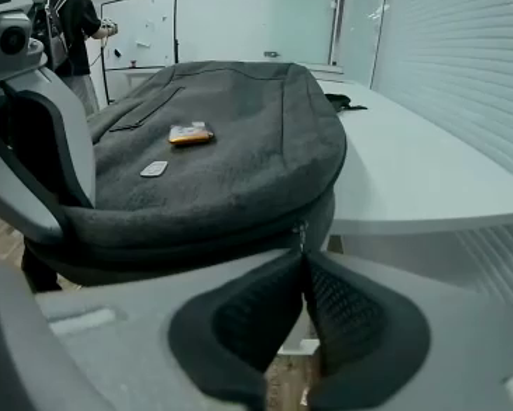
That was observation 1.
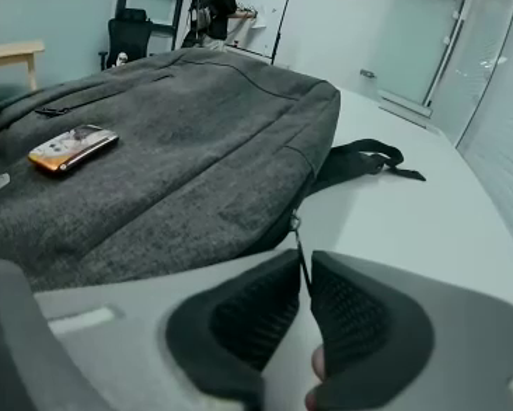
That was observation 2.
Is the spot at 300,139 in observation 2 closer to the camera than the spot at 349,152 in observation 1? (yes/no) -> yes
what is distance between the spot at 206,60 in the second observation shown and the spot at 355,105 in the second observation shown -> ~0.566 metres
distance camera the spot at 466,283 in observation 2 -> ~0.145 metres
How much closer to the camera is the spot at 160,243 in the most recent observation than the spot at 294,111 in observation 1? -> 0.146 metres
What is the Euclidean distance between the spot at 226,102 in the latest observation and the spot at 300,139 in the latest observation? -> ~0.114 metres
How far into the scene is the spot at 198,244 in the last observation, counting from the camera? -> ~0.099 metres
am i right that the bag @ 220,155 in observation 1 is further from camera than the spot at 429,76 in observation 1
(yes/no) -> no
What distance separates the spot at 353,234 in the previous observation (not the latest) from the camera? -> ~0.167 metres
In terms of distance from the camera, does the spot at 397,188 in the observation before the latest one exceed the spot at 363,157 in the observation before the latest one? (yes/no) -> no
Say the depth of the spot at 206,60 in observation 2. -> ~0.283 metres
